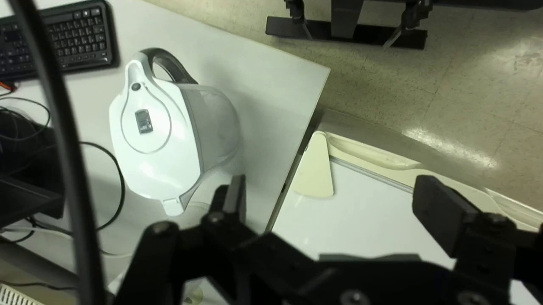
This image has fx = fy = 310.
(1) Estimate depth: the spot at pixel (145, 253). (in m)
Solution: Estimated at 0.096 m.
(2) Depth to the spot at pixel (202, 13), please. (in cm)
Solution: Somewhere near 147.0 cm.
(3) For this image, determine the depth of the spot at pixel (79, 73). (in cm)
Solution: 78.5 cm or so.
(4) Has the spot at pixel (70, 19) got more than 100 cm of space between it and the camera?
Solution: No
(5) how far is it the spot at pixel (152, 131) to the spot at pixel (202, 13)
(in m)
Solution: Roughly 1.186 m.
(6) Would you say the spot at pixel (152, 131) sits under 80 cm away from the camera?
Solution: Yes
